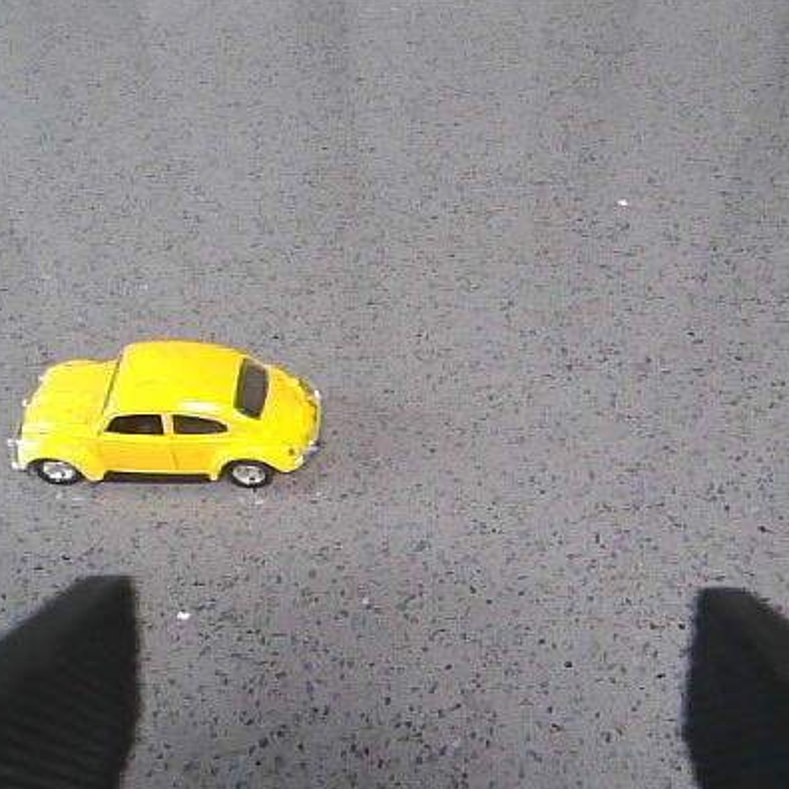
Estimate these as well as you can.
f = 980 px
### How long is the yellow beetle at x=176, y=407, measured along its longest visible side?
a. 106 millimetres
b. 459 millimetres
c. 220 millimetres
a

### Not the length, the width: how wide is the yellow beetle at x=176, y=407?
a. 48 millimetres
b. 73 millimetres
a

### depth of the yellow beetle at x=176, y=407
a. 678 millimetres
b. 479 millimetres
c. 339 millimetres
d. 239 millimetres
c

